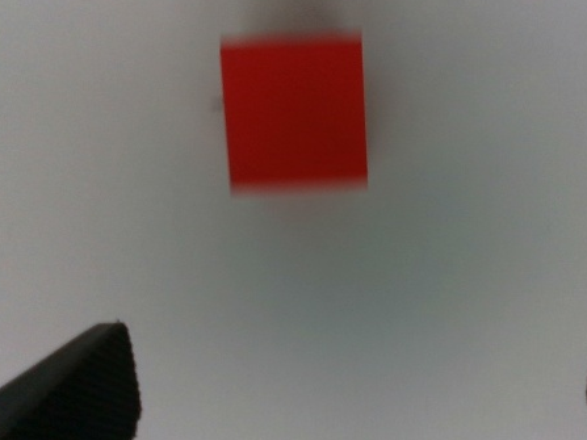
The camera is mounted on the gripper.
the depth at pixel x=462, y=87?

approximately 0.253 m

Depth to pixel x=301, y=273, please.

approximately 0.265 m

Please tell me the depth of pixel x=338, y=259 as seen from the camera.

approximately 0.263 m

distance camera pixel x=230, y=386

approximately 0.271 m

